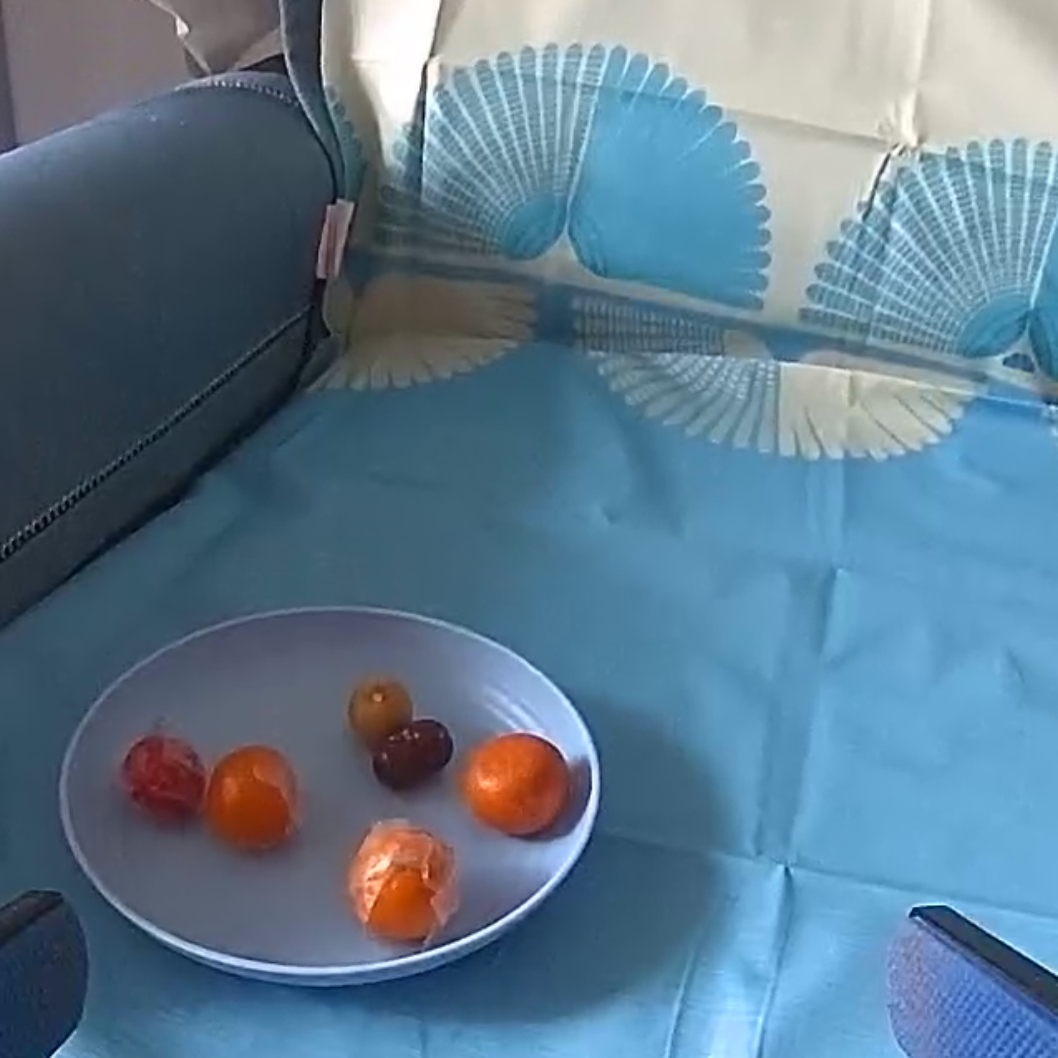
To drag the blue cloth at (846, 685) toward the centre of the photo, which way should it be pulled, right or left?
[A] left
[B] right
A
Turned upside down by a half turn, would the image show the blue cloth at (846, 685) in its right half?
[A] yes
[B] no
B
